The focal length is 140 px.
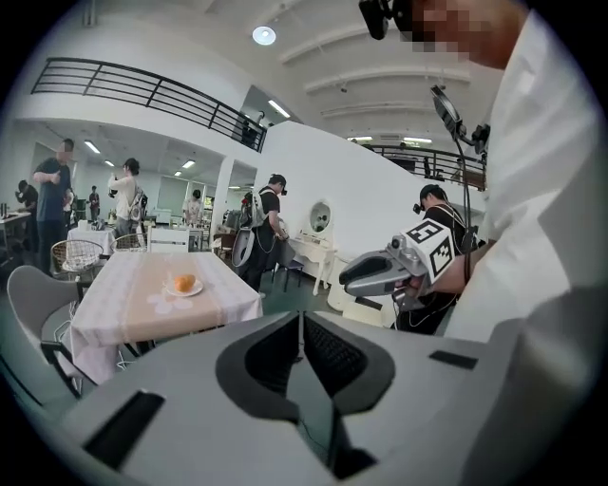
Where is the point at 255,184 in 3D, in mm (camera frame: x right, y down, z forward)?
(-1354, -1607, 3703)

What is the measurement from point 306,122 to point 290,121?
6.866ft

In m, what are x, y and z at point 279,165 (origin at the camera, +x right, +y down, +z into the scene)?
(-0.596, -1.901, 3.266)

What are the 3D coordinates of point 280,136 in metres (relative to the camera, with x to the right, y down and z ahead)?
(-0.621, -2.850, 3.299)

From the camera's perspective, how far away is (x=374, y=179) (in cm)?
222.8

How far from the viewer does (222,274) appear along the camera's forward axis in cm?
70.8

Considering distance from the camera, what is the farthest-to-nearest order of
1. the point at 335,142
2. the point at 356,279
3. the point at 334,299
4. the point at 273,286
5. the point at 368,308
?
the point at 335,142, the point at 273,286, the point at 334,299, the point at 368,308, the point at 356,279

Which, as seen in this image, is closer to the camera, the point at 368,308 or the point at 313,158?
the point at 368,308

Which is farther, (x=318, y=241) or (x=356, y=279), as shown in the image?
(x=318, y=241)

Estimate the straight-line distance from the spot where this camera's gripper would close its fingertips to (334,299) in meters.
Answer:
1.977

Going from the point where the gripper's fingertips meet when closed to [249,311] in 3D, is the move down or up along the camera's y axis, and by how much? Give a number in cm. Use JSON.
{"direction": "down", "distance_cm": 24.0}

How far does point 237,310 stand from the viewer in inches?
19.85

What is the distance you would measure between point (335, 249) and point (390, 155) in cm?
335.1

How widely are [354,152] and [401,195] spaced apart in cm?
117.3

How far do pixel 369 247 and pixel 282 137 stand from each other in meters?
3.447

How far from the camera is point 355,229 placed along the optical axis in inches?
93.89

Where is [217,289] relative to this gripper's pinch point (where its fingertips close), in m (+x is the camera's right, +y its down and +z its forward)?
(-0.392, 0.153, 0.452)

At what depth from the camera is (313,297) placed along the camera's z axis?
2122 mm

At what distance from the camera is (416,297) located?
0.673ft

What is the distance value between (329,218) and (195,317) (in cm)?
245.6

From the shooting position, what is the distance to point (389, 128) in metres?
4.563

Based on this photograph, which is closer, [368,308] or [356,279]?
[356,279]

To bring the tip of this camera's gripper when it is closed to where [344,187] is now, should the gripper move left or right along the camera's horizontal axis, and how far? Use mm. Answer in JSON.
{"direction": "right", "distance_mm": 733}

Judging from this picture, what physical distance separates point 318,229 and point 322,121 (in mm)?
5802

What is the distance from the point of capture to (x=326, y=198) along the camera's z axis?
264.2cm

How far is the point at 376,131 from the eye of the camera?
4933mm

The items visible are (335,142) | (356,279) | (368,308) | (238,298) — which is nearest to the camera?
(356,279)
